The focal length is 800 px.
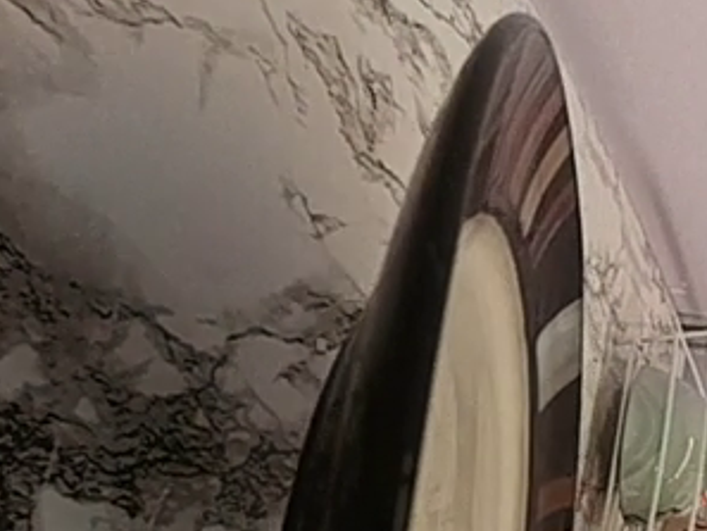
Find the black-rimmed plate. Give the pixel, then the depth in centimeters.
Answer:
(470,522), 17.9 centimeters

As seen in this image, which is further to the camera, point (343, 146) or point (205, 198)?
point (343, 146)

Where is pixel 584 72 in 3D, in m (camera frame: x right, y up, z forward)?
(0.154, 0.132, 0.517)

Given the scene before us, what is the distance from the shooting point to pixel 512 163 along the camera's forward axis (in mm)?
159

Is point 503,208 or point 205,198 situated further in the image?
point 205,198

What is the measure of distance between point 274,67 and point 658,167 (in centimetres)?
45.0

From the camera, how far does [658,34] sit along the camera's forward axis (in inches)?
18.72

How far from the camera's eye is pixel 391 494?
7.0cm

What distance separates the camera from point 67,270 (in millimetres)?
183

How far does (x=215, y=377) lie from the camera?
0.226 metres

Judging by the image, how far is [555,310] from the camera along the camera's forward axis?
0.213m

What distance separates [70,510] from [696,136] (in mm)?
524

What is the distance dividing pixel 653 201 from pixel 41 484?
0.599 meters

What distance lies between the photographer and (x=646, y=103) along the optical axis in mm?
542

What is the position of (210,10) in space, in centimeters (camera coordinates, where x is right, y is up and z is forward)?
(-4.0, 7.5, 22.5)

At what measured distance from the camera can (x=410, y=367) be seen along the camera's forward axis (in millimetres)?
74

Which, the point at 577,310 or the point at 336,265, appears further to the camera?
the point at 336,265

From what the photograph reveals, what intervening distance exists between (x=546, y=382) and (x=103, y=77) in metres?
0.142
